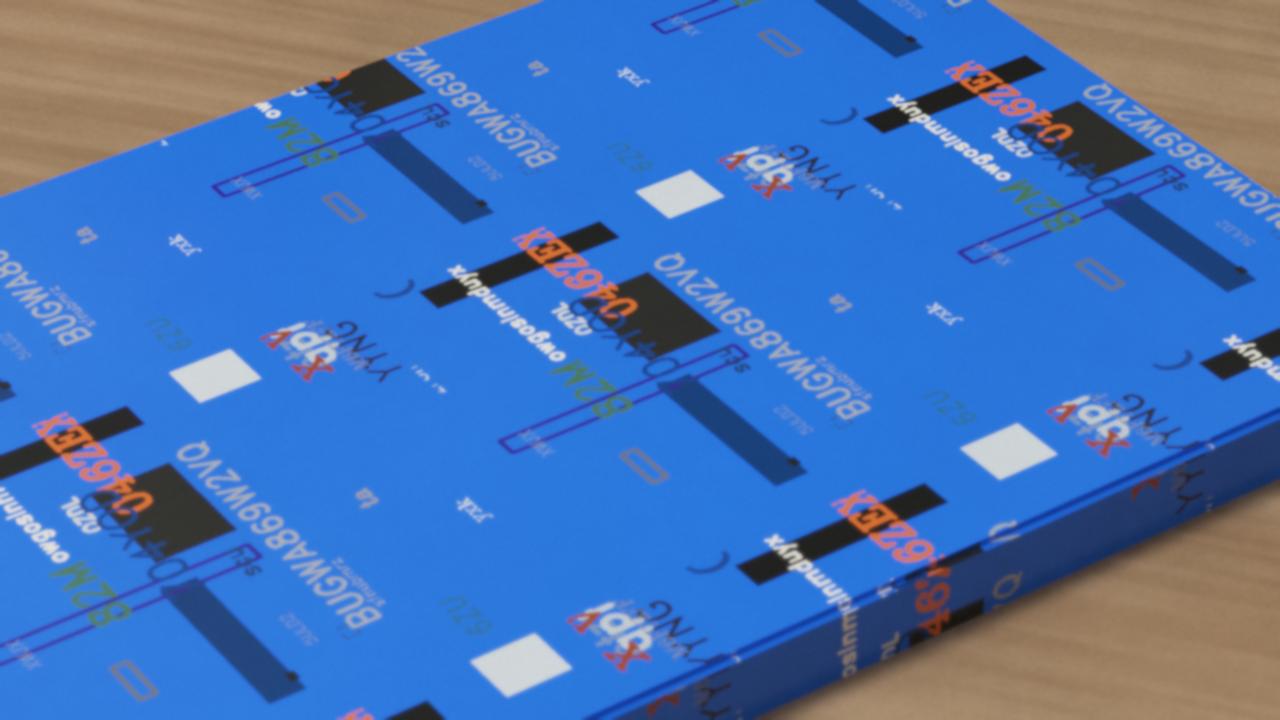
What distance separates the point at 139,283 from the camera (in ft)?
2.027

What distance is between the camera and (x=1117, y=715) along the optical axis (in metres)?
0.556

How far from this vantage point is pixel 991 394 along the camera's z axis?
1.944ft

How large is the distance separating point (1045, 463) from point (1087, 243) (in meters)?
0.051

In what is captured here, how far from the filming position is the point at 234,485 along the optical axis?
1.904ft

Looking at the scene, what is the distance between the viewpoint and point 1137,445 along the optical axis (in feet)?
1.912

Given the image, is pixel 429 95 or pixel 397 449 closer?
pixel 397 449

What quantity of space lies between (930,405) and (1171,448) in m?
0.032

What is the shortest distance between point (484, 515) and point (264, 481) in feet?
0.096

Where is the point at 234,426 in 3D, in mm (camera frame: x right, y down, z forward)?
(-52, 9, 591)

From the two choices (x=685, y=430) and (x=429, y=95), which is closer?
(x=685, y=430)

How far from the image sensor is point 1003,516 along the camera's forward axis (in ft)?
1.875

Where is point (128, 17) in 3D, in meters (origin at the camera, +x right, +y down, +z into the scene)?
(-0.078, -0.052, 0.696)

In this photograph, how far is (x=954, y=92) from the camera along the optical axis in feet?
2.142

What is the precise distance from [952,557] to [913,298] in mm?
56

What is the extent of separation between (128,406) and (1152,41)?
17.7 cm

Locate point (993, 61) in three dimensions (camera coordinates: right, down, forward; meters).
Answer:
(0.051, -0.043, 0.660)

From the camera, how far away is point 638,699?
1.789 ft

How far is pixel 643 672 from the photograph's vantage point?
548mm

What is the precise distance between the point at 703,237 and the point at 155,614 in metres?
0.105
